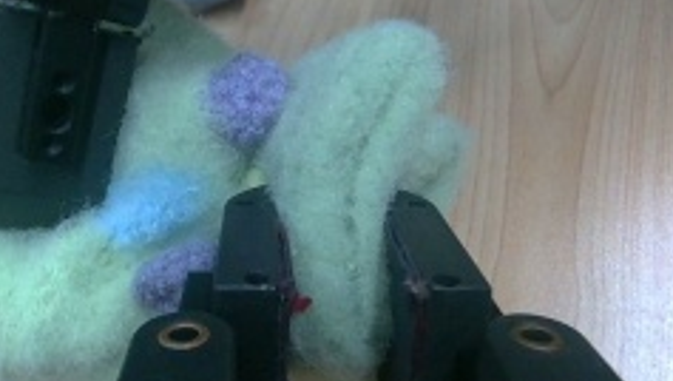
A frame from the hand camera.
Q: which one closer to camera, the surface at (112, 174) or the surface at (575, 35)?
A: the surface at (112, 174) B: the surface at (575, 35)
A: A
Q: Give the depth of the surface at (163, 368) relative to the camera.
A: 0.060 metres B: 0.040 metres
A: A
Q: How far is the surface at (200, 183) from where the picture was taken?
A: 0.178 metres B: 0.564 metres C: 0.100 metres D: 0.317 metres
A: C
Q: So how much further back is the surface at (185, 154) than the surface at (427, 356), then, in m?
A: 0.023 metres.
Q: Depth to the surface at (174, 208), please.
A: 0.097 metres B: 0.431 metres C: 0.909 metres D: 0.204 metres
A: A
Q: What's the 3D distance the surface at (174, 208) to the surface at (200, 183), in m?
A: 0.006 metres.
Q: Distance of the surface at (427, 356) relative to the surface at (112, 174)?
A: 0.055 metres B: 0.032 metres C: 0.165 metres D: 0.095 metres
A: A
